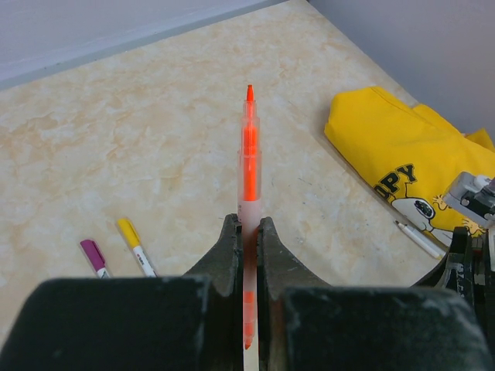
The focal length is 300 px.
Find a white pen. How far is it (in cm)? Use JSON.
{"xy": [411, 232], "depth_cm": 48.2}
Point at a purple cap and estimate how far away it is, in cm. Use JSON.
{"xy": [88, 245], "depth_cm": 35.9}
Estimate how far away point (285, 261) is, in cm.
9.1
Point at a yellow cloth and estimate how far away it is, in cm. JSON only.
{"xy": [404, 150], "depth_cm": 49.5}
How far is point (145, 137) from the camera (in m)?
0.455
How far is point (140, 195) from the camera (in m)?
0.411
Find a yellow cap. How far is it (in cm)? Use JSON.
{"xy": [128, 229], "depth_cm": 37.7}
